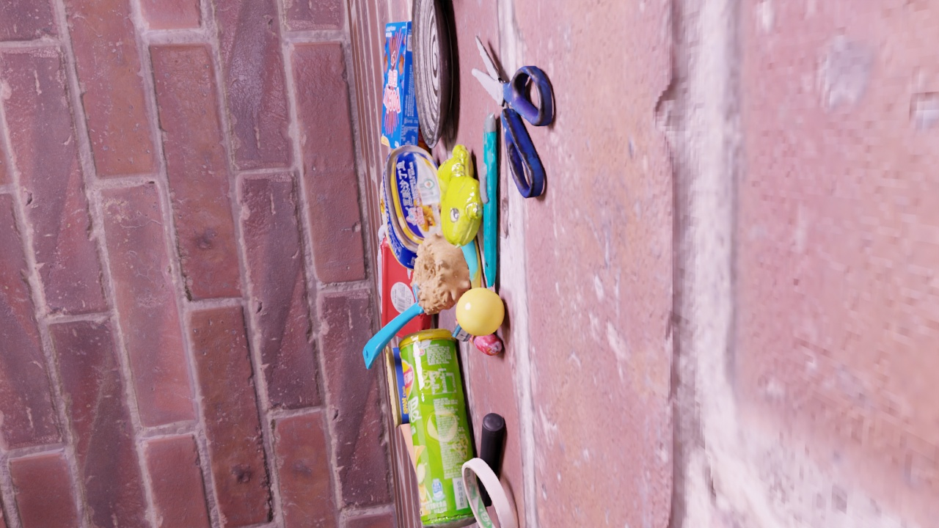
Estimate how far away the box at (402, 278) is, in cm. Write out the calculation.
Edge pixels: (381, 238), (418, 331)
Actual span across the line of sight ≈ 14.4 cm
Span in the image = √((418 - 381)² + (331 - 238)²) = 100 px
Focal length ≈ 670 px
Depth = focal length × actual span / span in the image = 670 × 14.4 / 100 = 96.5 cm
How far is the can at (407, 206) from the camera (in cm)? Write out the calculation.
Edge pixels: (403, 145), (413, 268)
Actual span across the line of sight ≈ 14.5 cm
Span in the image = √((413 - 403)² + (268 - 145)²) = 123 px
Depth = focal length × actual span / span in the image = 670 × 14.5 / 123 = 79.0 cm
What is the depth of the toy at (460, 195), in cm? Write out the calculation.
Edge pixels: (456, 144), (463, 245)
Actual span across the line of sight ≈ 9.2 cm
Span in the image = √((463 - 456)² + (245 - 144)²) = 101 px
Depth = focal length × actual span / span in the image = 670 × 9.2 / 101 = 61.0 cm
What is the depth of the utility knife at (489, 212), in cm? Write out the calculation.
Edge pixels: (489, 114), (489, 288)
Actual span across the line of sight ≈ 14.2 cm
Span in the image = 288 - 114 = 174 px
Depth = focal length × actual span / span in the image = 670 × 14.2 / 174 = 54.7 cm
